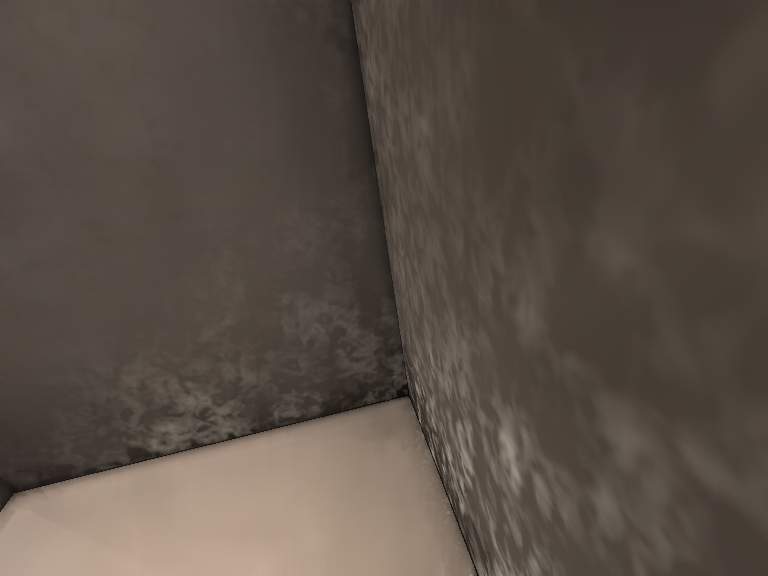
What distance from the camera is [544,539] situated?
30.7 centimetres

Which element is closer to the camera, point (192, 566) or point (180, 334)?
point (192, 566)

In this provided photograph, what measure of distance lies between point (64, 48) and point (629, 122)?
77.2 cm

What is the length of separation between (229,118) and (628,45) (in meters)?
0.658

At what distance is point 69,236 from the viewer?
2.257ft

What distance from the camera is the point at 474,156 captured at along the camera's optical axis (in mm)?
284

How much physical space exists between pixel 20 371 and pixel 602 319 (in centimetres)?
100.3

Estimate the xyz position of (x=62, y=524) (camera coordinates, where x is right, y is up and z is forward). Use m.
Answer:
(-0.631, -0.465, 0.780)

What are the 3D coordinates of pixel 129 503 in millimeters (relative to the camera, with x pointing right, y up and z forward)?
(-514, -435, 802)

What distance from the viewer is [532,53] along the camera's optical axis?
0.627 ft

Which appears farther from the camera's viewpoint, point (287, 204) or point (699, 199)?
point (287, 204)

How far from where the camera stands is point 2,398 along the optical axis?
30.76 inches

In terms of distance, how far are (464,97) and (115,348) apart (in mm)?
814

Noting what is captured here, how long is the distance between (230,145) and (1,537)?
2.886 ft

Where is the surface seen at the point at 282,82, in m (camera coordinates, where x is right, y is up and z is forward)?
(-0.168, 0.339, 0.656)

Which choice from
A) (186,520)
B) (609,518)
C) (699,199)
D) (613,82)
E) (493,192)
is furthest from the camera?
(186,520)

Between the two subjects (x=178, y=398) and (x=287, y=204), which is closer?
(x=287, y=204)

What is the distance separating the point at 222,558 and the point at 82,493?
404 mm

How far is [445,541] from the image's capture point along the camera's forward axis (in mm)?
646

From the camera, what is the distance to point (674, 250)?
0.445 ft

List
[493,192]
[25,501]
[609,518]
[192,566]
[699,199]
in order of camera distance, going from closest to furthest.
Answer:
1. [699,199]
2. [609,518]
3. [493,192]
4. [192,566]
5. [25,501]

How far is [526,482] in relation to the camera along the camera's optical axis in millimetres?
319

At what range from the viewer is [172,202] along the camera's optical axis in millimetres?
697
